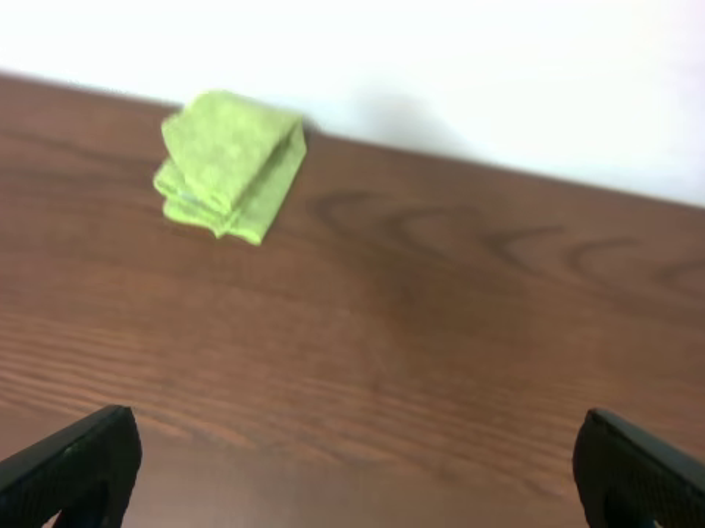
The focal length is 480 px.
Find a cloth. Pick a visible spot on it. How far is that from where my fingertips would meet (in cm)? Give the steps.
Where the fingertips would meet: at (347, 433), depth ≈ 9.5 cm
Cloth: at (229, 185), depth ≈ 46.0 cm
Ahead = object depth − fingertip depth = 46.0 − 9.5 = 36.5 cm
Right of the fingertips ≈ -11.7 cm
Down from the fingertips ≈ -11.0 cm
Distance = √(ahead² + right² + down²) = √(36.5² + (-11.7)² + (-11.0)²) = 39.9 cm
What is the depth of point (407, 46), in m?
0.466
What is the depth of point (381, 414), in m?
0.442
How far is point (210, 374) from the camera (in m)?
0.439
